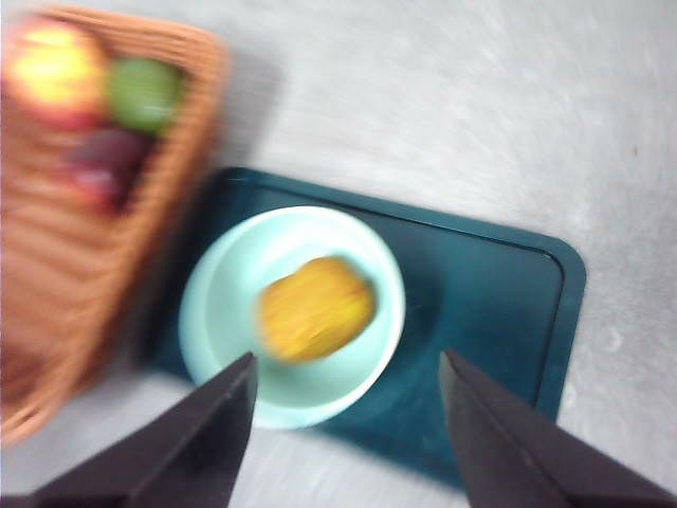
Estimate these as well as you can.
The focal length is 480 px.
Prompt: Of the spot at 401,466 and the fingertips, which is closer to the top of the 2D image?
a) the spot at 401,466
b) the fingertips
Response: b

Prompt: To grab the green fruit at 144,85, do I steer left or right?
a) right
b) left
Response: b

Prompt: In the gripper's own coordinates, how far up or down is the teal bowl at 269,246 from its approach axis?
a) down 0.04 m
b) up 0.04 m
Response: a

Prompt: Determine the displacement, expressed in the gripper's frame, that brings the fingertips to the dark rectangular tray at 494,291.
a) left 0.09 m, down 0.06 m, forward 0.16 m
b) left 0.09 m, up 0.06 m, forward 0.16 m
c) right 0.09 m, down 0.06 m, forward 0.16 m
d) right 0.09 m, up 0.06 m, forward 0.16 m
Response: c

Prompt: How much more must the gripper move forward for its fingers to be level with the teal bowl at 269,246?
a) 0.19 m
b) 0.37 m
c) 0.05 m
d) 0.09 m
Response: a

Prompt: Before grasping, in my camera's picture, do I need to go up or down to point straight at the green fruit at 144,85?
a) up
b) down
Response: a

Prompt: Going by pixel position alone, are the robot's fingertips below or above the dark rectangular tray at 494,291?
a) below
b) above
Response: a

